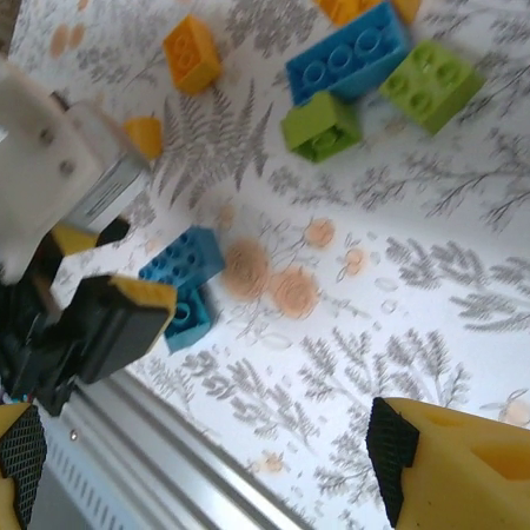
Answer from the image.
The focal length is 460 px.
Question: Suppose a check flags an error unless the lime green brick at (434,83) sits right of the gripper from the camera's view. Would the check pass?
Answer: Yes

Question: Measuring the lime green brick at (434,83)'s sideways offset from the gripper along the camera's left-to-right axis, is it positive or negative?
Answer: Positive

